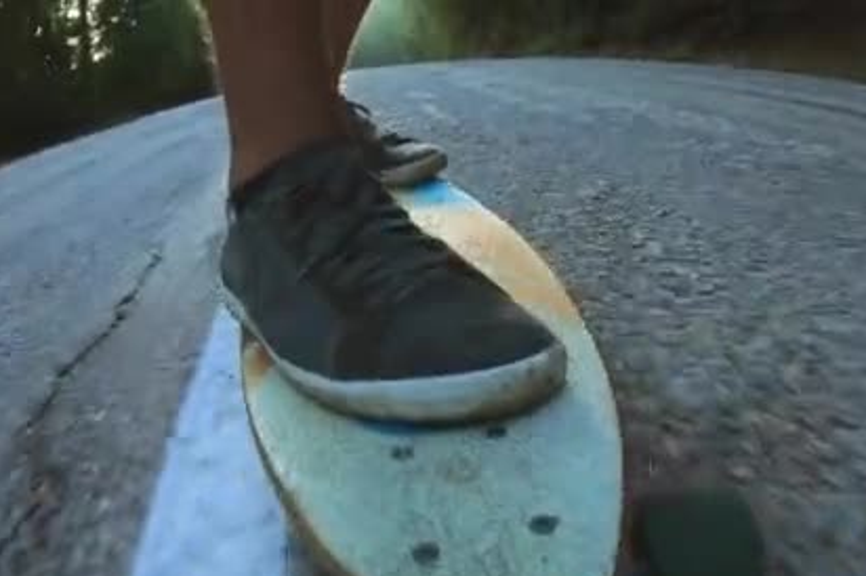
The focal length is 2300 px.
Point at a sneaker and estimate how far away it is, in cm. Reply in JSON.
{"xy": [377, 299], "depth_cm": 146.3}
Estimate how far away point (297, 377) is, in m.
1.482
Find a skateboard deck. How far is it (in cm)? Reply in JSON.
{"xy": [461, 490], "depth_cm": 133.9}
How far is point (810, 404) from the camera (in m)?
1.746
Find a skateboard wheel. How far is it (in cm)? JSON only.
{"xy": [698, 558], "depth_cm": 130.2}
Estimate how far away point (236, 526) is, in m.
1.551
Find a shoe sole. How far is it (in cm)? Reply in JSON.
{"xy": [425, 392], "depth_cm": 138.7}
